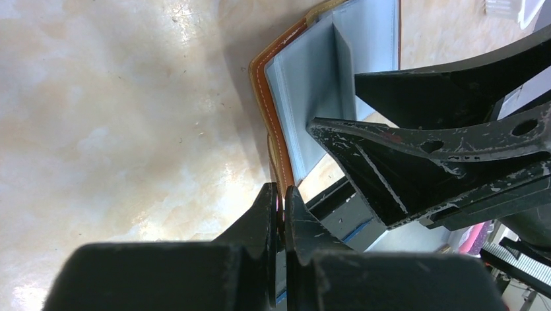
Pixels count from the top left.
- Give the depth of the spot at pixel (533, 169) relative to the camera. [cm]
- The spot at pixel (533, 169) sits about 9.2 centimetres away.
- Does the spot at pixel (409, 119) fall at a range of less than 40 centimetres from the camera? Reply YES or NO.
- YES
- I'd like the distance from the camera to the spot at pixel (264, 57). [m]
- 0.156 metres.
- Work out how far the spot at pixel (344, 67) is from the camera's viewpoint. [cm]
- 18.7 centimetres from the camera.
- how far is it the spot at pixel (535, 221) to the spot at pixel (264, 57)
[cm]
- They're about 15.5 centimetres apart.
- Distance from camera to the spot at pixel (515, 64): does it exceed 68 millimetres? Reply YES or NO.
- YES
